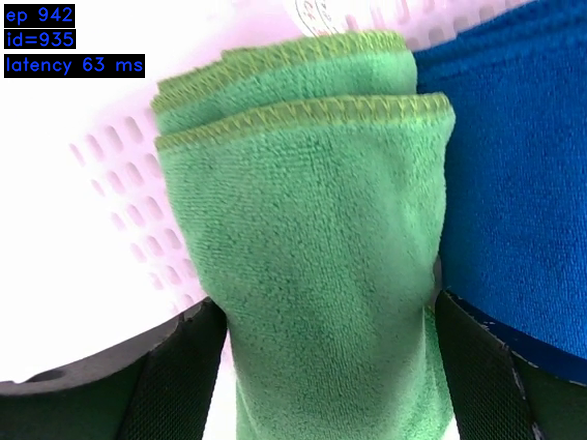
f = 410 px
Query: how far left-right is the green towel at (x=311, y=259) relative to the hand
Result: 0.005 m to the left.
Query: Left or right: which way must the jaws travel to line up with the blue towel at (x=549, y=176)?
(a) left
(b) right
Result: (b)
